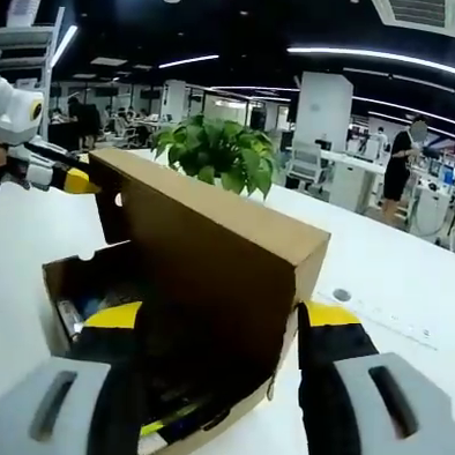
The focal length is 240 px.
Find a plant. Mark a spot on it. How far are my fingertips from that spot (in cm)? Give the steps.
Where the fingertips would meet: pixel (239, 298), depth ≈ 12.8 cm
Plant: pixel (211, 150), depth ≈ 61.4 cm
Ahead = object depth − fingertip depth = 61.4 − 12.8 = 48.6 cm
Right of the fingertips ≈ -2.9 cm
Down from the fingertips ≈ -17.8 cm
Total distance = √(ahead² + right² + down²) = √(48.6² + (-2.9)² + (-17.8)²) = 51.8 cm
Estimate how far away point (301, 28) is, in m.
2.82
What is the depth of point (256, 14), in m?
2.68
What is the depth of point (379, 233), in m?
0.72
